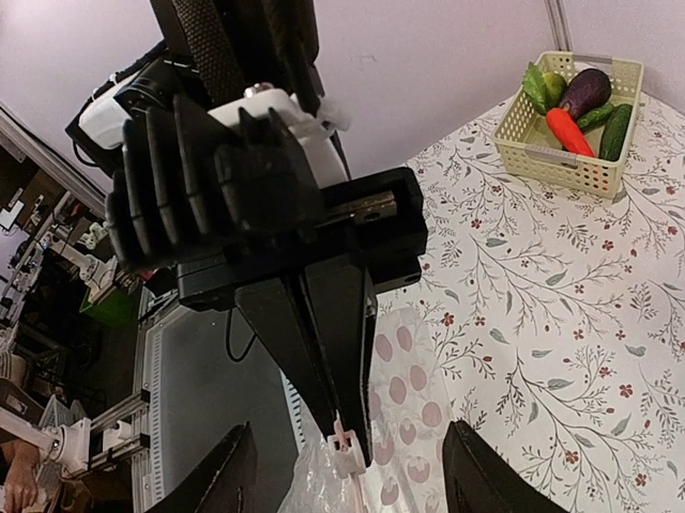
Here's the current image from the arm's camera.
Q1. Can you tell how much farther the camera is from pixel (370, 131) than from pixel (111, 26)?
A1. 0.27 m

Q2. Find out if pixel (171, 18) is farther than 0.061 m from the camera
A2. yep

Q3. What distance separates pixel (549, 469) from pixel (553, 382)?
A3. 0.10 m

